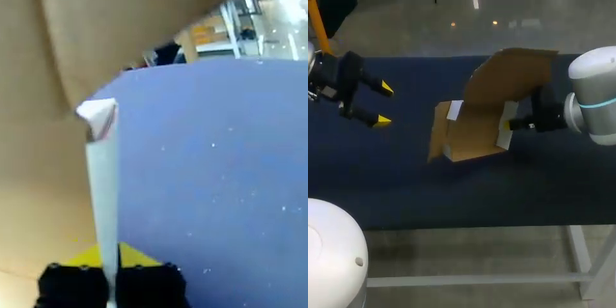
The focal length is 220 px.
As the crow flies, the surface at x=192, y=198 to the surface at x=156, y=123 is 16 cm.
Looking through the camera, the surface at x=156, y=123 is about 34 cm away.
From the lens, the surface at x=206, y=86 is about 38 cm away.
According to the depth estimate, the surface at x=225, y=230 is 18 cm from the camera.
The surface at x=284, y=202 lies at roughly 17 cm from the camera.
